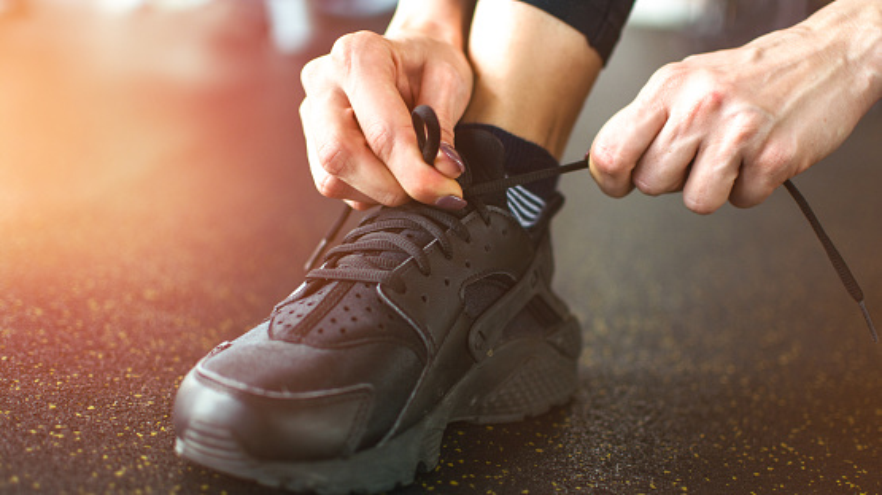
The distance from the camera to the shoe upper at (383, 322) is 52.6 cm.
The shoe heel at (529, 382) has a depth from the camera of 62.1 cm.
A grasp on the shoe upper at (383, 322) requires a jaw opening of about 9.7 cm.
